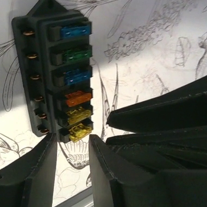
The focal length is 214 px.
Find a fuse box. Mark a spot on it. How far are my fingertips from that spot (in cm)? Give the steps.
Where the fingertips would meet: pixel (65, 137), depth ≈ 15.0 cm
Fuse box: pixel (42, 73), depth ≈ 14.0 cm
Forward = object depth - fingertip depth = 14.0 - 15.0 = -1.0 cm
Right of the fingertips ≈ -1.5 cm
Down from the fingertips ≈ -4.3 cm
Distance = sqrt(forward^2 + right^2 + down^2) = sqrt((-1.0)^2 + (-1.5)^2 + (-4.3)^2) = 4.7 cm
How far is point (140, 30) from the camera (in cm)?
21.3
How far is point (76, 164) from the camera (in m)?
0.241
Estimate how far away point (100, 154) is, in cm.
10.1
